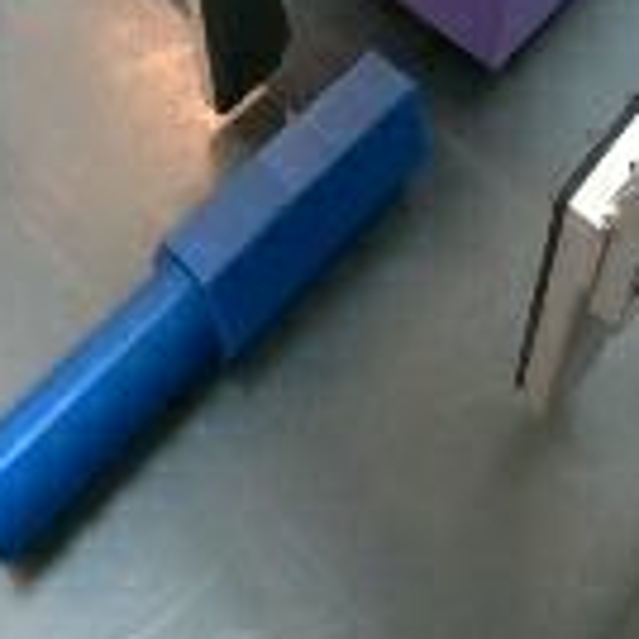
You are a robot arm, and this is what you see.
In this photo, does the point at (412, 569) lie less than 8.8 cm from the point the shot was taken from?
No
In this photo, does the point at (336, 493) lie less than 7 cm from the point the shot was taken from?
No
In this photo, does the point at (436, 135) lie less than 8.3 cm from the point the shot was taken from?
No
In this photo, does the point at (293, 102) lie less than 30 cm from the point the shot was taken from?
Yes
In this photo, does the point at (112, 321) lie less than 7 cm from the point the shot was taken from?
No
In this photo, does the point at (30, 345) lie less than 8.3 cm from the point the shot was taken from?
No
